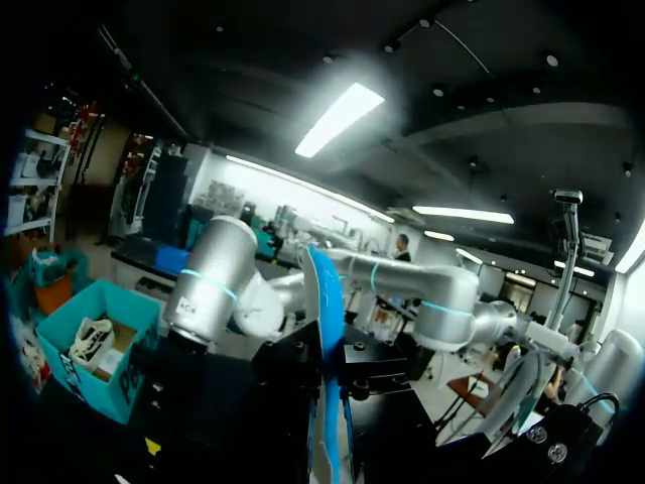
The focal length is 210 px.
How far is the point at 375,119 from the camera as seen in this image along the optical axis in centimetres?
256.0

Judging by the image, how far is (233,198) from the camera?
470.3 cm

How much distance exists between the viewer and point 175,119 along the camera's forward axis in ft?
9.87

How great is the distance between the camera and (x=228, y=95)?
278.8cm

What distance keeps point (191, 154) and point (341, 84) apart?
4.00 metres

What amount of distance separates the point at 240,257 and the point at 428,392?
259.0 cm

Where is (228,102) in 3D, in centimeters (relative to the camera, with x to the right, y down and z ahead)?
(-191.8, -277.5, 303.1)

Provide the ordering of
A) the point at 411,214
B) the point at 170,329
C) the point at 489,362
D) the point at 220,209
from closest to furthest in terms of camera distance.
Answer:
the point at 170,329, the point at 489,362, the point at 220,209, the point at 411,214

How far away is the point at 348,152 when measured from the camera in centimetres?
370.6

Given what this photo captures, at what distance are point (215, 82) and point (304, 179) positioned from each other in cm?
310.4

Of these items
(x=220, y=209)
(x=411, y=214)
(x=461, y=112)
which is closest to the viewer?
(x=461, y=112)

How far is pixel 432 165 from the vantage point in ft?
9.18

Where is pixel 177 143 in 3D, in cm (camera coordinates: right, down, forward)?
(-364.5, -251.5, 373.0)

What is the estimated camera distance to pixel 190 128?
360.7cm

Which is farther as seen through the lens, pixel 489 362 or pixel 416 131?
pixel 489 362

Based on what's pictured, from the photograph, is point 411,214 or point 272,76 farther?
point 411,214

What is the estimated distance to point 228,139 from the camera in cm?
433.9

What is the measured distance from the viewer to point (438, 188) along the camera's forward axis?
362.4 cm

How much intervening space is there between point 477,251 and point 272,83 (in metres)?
6.00

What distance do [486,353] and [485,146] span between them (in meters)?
3.91

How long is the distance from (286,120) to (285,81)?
3.650ft

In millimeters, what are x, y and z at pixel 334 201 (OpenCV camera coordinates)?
(136, -1179, 5314)

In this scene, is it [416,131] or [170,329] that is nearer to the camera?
[170,329]
